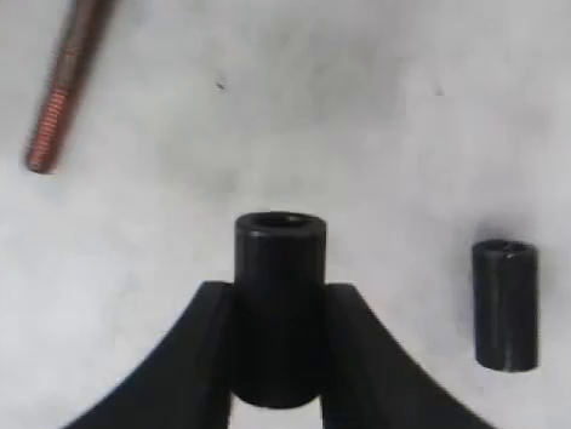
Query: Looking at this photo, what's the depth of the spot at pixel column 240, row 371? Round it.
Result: 11 cm
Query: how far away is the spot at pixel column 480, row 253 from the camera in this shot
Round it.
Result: 18 cm
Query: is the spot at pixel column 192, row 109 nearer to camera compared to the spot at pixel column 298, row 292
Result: no
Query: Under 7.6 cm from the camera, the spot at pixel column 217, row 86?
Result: no
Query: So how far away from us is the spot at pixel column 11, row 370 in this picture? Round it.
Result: 20 cm
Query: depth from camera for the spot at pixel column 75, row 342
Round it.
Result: 20 cm
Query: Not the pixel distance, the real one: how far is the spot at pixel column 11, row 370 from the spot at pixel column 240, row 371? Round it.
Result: 13 cm
